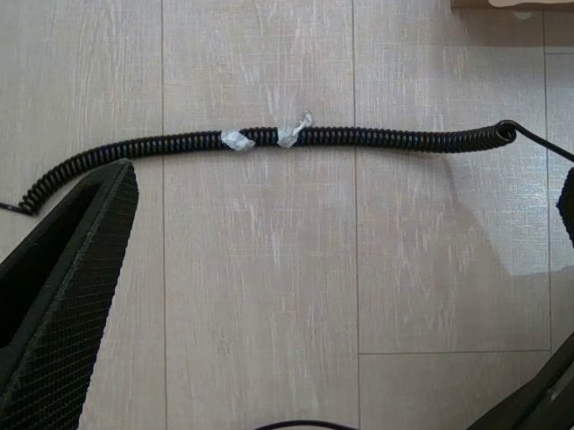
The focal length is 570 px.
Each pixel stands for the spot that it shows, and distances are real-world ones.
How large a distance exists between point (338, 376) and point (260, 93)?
322 millimetres

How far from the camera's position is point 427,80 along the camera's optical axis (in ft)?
2.040

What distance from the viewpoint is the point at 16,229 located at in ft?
2.099

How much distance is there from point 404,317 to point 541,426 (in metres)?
0.211

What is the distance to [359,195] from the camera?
0.623 m

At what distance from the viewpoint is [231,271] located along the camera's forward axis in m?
0.628

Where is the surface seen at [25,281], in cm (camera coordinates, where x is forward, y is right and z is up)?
(9.6, -4.4, -1.1)

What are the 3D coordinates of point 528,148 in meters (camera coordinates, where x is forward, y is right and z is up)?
(0.616, 0.266, 0.073)

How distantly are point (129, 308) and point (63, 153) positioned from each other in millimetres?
187

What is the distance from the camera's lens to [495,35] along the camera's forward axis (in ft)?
2.030

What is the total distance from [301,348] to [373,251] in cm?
13.3

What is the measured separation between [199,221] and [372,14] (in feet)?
0.980

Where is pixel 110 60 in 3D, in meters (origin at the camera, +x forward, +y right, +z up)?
(0.637, -0.196, 0.172)

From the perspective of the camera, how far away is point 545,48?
61.6 cm

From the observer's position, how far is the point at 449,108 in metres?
0.621

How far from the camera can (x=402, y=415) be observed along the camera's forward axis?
24.39 inches

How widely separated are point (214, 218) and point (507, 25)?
38.8 centimetres

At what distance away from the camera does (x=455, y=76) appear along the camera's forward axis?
2.036ft
